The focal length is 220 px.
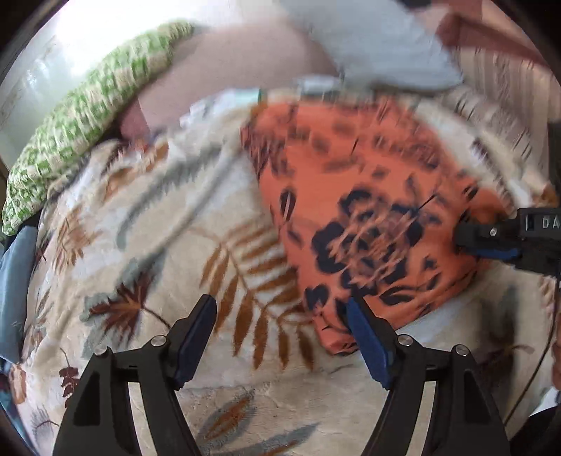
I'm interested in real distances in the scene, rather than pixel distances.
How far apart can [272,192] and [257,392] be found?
160 mm

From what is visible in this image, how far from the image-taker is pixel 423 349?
0.06 m

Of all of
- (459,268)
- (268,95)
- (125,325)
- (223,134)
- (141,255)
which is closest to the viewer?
(459,268)

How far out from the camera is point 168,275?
0.19 meters

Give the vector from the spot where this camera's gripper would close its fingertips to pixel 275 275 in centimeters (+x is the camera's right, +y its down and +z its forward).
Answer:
(-0.4, -0.5, 5.4)

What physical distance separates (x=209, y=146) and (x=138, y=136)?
0.25m

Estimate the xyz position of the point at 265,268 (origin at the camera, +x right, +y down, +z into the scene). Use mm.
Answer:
(-13, 24, 190)

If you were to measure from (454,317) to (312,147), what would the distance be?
0.692 feet

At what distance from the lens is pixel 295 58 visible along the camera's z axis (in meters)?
0.34

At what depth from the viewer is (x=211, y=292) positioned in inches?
7.12

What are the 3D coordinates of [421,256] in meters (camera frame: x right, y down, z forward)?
(0.094, 0.010, 0.121)

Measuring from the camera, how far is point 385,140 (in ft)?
0.66

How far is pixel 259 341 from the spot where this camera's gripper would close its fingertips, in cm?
4.9

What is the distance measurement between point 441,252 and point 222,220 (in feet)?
0.67

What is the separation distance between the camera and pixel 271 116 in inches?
9.02

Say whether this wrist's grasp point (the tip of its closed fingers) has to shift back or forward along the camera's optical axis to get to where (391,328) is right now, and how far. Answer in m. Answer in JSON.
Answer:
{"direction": "back", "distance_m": 0.052}

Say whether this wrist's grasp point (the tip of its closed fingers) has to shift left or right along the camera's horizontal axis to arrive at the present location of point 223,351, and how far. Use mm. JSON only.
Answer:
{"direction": "left", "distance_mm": 44}

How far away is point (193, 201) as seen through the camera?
0.23m

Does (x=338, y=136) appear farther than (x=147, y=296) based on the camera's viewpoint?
Yes

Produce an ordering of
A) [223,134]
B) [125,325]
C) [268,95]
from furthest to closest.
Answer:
[268,95] > [223,134] > [125,325]

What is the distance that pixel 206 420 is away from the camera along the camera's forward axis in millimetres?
115

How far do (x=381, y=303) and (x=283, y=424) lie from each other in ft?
0.36

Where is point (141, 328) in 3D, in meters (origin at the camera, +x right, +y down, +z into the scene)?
(-0.133, 0.083, 0.163)

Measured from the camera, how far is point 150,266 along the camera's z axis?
7.85 inches

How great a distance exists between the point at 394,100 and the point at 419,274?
1.272 feet
